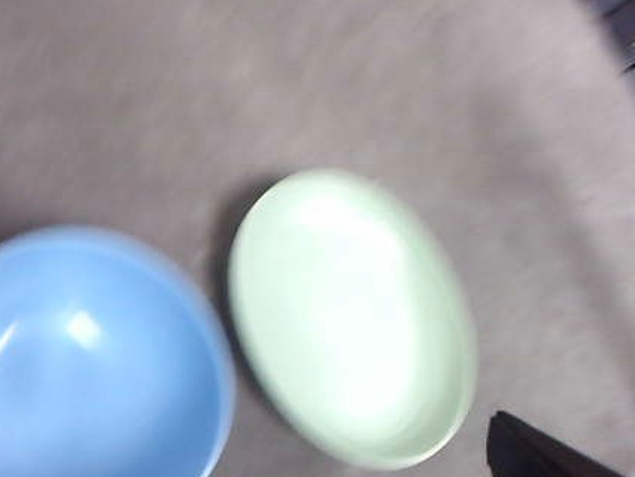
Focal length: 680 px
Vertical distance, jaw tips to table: 0.226 m.
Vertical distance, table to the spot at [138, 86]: 0.000 m.
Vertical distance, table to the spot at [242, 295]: 0.018 m.
